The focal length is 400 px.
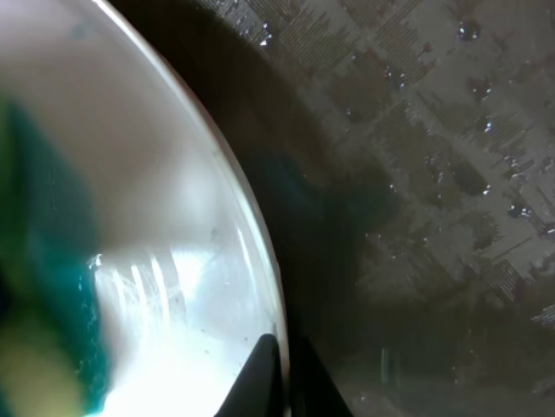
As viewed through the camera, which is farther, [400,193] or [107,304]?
[107,304]

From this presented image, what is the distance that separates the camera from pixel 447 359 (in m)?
0.088

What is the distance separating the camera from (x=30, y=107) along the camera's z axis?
0.101m

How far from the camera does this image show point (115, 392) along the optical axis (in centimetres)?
12.2

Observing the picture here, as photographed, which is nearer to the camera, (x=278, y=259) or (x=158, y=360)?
(x=278, y=259)

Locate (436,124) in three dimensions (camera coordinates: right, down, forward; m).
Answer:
(0.030, -0.016, 0.073)

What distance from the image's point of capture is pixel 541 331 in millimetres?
80

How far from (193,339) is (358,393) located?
0.046 m

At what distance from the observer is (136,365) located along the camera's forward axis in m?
0.117

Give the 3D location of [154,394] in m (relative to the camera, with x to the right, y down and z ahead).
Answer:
(-0.036, 0.055, 0.117)

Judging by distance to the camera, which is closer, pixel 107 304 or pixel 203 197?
pixel 203 197

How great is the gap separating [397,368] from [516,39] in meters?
0.073

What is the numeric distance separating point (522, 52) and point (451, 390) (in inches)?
2.88

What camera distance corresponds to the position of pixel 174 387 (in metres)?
0.114

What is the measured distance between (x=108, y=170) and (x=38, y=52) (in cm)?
3.2

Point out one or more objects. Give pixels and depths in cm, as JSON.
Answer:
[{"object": "plate", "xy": [192, 282], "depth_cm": 10.3}]

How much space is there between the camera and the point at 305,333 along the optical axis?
0.098 m

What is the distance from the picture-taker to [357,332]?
93mm
